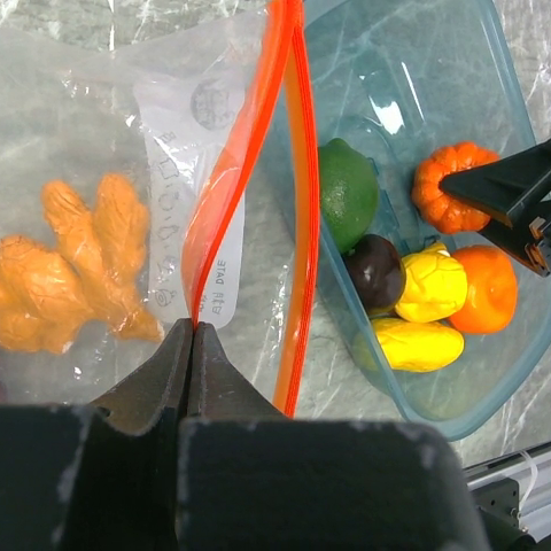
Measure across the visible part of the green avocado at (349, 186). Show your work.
Real span ~ 7.8 cm
Opposite edges: (347, 143), (352, 247)
Span in pixels = sqrt((352 - 347)**2 + (247 - 143)**2) = 104 px
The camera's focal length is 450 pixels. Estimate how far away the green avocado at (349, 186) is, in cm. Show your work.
Depth = focal length * real span / span in pixels = 450 * 7.8 / 104 = 33.8 cm
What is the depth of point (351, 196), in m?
0.33
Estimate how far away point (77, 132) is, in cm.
30.0
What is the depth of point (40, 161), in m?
0.29
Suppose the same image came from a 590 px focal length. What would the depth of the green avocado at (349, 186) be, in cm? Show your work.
Depth = focal length * real span / span in pixels = 590 * 7.8 / 104 = 44.2 cm
